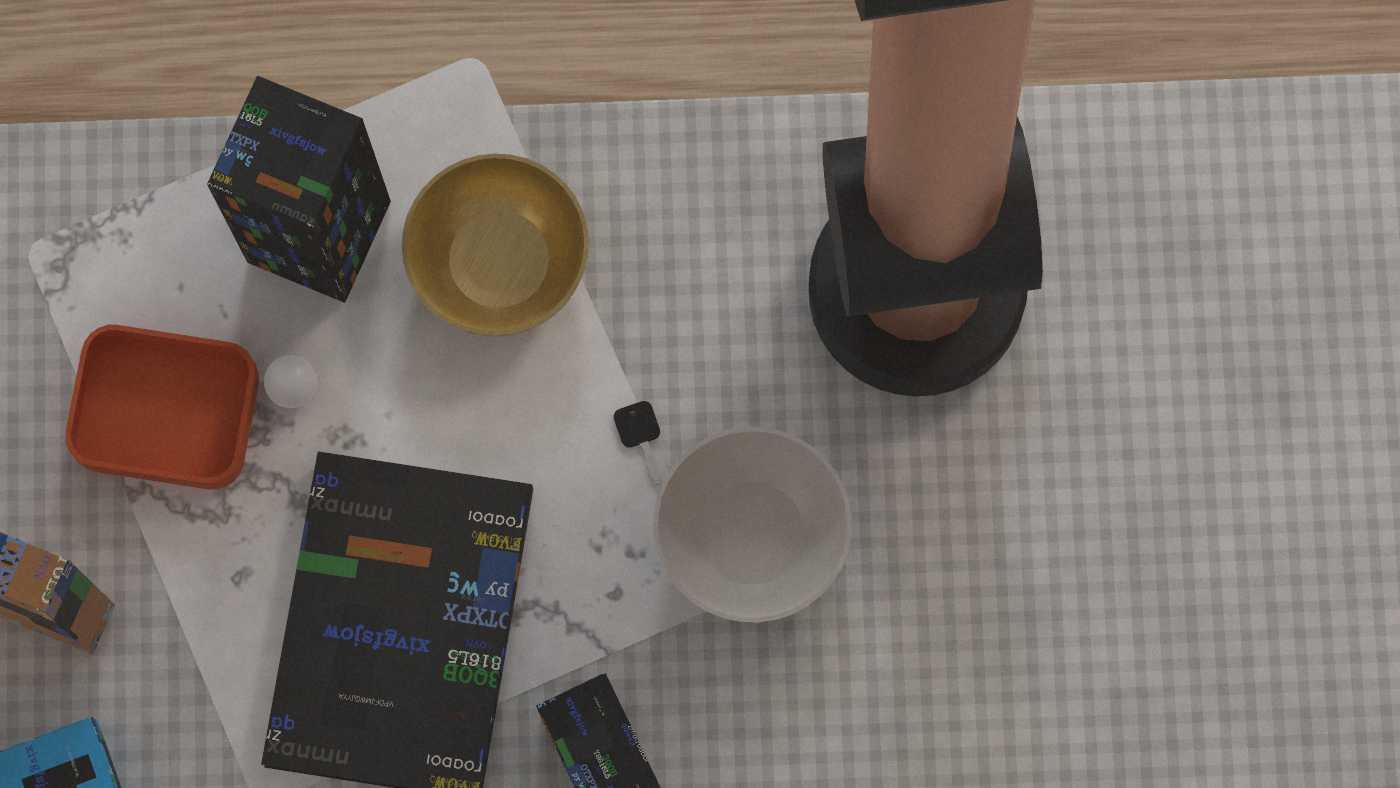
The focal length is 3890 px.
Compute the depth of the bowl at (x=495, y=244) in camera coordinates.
~2.50 m
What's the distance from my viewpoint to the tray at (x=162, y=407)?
~2.48 m
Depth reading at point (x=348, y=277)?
~2.48 m
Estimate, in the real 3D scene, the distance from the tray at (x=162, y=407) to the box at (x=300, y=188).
~0.24 m
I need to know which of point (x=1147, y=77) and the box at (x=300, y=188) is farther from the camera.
Point (x=1147, y=77)
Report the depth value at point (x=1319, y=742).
~2.44 m
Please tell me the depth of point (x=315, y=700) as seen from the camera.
~2.43 m
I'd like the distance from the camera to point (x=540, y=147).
~2.52 m
